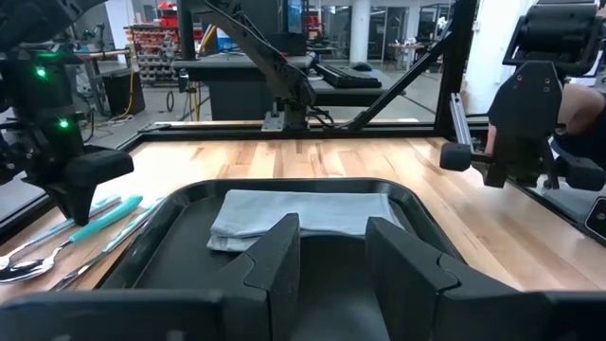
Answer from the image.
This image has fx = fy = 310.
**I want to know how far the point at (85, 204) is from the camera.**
Approximately 0.382 m.

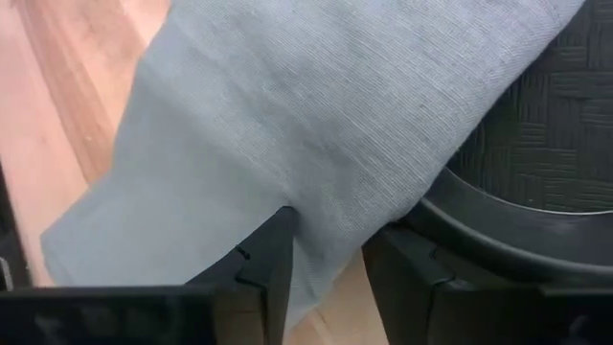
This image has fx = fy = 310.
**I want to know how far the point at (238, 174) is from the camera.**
Approximately 0.118 m.

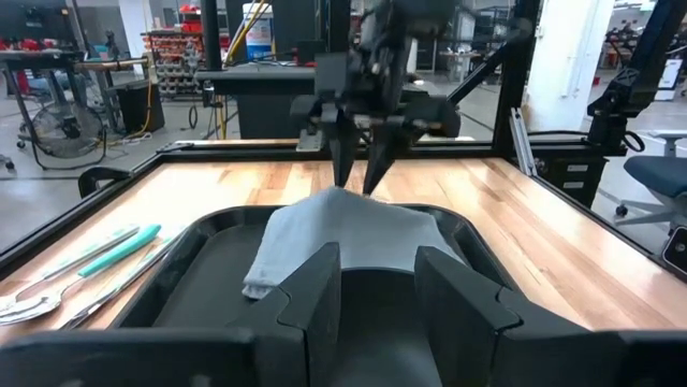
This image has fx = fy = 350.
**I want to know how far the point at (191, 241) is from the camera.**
Approximately 0.418 m.

